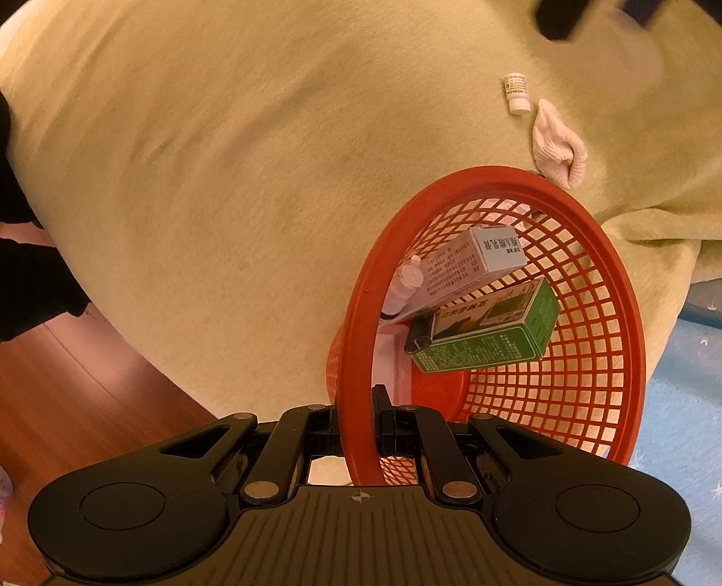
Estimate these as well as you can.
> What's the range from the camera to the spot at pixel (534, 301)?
15.5 centimeters.
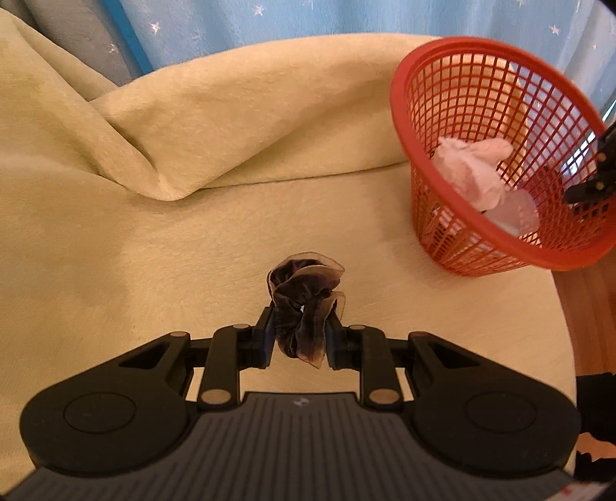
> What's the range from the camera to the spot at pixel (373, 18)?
29.6 centimeters.
